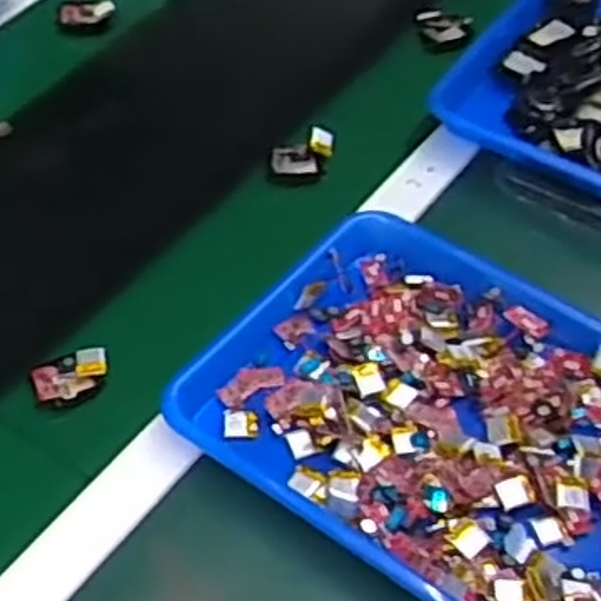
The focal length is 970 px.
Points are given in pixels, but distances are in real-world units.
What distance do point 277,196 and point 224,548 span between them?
324 mm

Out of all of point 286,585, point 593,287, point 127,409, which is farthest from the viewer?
point 593,287

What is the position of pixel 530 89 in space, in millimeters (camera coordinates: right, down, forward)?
(185, -169, 854)

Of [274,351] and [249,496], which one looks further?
[274,351]

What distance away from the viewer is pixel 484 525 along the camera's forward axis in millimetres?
574

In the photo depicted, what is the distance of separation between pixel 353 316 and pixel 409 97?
235 millimetres

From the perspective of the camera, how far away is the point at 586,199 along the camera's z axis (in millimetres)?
759

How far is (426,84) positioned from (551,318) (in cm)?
24.9

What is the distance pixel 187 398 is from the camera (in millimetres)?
607

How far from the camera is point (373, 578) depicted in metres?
0.534

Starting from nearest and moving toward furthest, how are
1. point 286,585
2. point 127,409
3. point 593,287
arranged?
point 286,585 → point 127,409 → point 593,287

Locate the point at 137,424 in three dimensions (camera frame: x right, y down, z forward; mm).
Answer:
(-103, 78, 600)

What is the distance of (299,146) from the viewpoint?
2.626 feet

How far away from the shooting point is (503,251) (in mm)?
842

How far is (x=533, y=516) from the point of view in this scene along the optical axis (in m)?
0.581

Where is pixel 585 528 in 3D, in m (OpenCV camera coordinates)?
(0.168, 0.135, 0.578)

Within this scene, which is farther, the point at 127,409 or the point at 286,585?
the point at 127,409

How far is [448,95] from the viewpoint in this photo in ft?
2.705

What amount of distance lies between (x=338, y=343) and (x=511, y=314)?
4.80 inches

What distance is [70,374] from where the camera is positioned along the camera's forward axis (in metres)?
0.635

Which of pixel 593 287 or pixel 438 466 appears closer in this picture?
pixel 438 466

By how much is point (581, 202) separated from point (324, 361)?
251mm

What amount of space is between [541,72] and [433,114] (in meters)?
0.103
